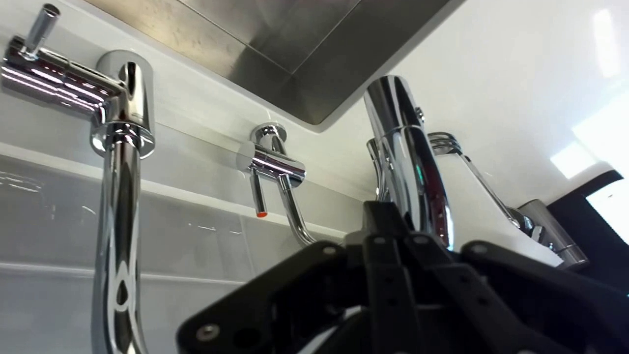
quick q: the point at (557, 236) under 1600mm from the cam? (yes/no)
Yes

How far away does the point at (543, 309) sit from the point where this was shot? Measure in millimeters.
Its depth is about 102mm.

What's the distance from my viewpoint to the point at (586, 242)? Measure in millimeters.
1150mm from the camera.

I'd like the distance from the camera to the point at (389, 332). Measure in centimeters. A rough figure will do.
I'd estimate 8cm.

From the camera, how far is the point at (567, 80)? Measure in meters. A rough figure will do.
I'd estimate 0.66m.

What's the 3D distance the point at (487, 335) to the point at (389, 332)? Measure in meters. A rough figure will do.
My estimate is 0.02m.

